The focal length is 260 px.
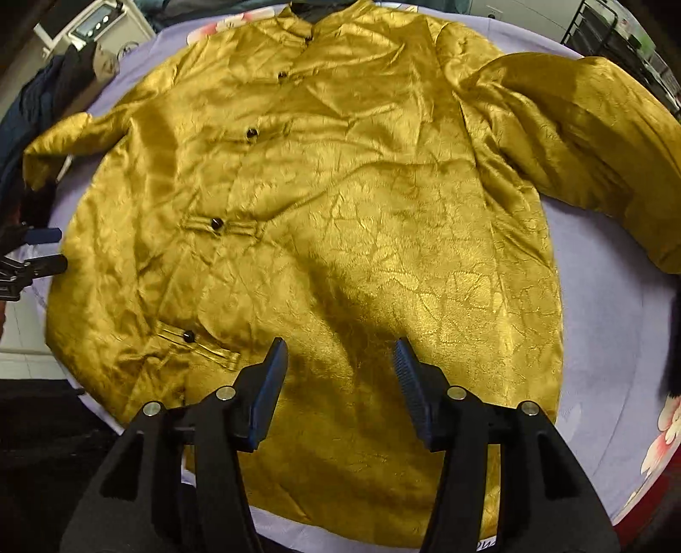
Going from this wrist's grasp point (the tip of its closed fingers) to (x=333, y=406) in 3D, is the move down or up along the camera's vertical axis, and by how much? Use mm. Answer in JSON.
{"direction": "down", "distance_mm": 36}

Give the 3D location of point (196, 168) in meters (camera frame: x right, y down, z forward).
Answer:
(-0.124, -0.094, 0.189)

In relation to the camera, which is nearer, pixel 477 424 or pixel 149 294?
pixel 477 424

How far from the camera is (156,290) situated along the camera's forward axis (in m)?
0.17

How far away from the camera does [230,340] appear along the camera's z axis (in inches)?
5.76

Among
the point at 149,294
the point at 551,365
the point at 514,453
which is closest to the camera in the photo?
the point at 514,453

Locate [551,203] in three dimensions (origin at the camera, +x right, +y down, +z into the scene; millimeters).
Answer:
(169, -59, 151)

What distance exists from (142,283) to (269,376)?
0.513 feet

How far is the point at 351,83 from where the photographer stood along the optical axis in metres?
0.18

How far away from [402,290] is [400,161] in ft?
0.28

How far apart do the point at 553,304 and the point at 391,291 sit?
11.9 cm

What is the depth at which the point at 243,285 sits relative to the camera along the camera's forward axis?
0.15 meters

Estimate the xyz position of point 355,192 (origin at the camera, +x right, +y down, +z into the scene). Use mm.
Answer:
(10, -50, 151)

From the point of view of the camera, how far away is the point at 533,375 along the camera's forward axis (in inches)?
4.99

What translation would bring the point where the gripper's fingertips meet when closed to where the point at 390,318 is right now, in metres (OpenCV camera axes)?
(0.026, -0.014, 0.005)

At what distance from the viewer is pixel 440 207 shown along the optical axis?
144mm

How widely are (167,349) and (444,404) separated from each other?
176 mm

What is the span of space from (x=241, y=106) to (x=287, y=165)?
0.10 meters

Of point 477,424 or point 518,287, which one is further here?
point 518,287

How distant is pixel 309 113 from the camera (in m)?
0.18

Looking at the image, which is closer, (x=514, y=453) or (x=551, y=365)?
(x=514, y=453)

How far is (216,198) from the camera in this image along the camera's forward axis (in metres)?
0.18

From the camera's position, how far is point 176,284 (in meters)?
0.16

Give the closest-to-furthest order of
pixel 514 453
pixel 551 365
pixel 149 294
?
pixel 514 453
pixel 551 365
pixel 149 294

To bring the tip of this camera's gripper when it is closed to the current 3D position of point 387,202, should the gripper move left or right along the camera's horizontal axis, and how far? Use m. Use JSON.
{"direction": "right", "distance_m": 0.027}

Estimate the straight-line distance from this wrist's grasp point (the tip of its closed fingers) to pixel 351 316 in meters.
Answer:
0.02

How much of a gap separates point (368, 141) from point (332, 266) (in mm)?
94
